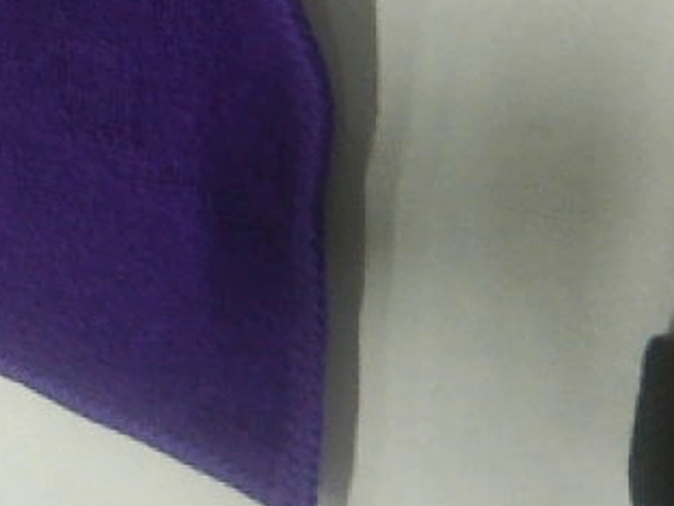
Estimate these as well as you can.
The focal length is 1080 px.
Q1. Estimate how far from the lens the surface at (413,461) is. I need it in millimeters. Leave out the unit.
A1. 135

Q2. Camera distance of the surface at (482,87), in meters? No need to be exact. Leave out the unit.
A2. 0.11

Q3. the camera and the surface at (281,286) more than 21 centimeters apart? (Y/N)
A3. N

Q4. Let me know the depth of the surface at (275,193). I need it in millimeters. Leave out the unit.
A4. 133

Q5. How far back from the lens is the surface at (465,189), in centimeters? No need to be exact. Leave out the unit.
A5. 12

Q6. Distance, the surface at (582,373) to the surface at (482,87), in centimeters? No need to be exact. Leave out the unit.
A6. 3

